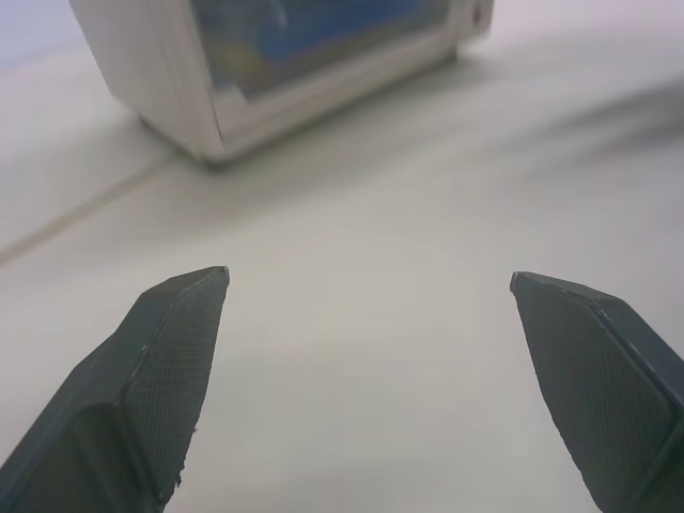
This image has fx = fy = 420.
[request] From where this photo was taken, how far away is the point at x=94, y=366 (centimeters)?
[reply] 6.2 cm
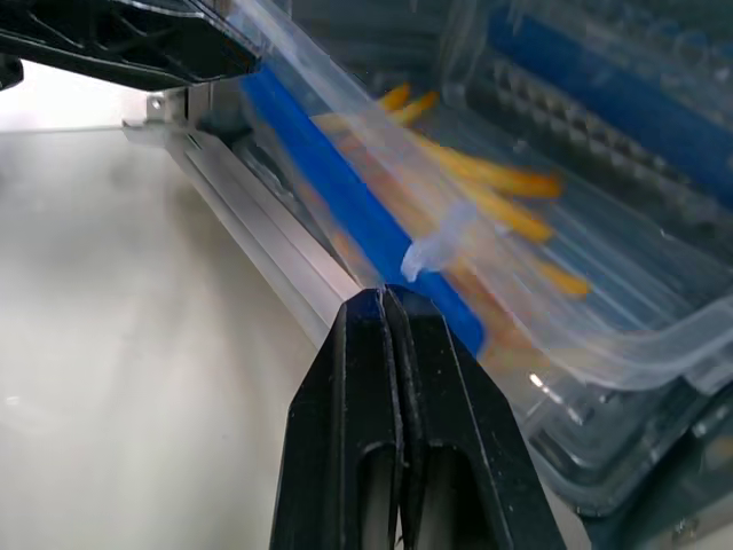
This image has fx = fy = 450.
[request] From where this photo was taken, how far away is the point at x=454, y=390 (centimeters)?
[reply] 6.4 cm
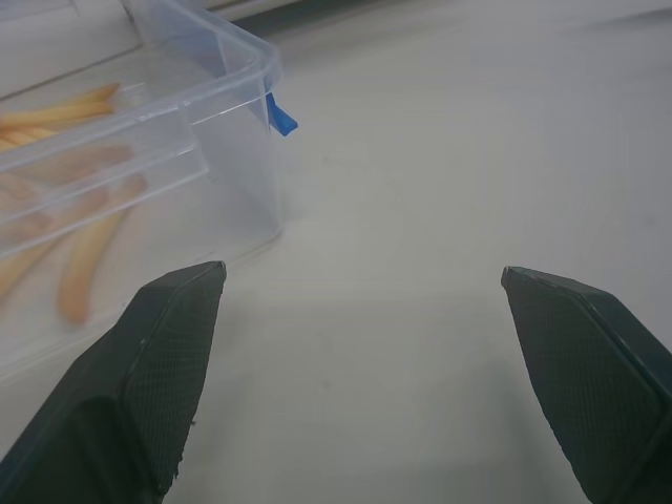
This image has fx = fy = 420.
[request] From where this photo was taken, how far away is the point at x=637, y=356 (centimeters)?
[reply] 6.1 cm
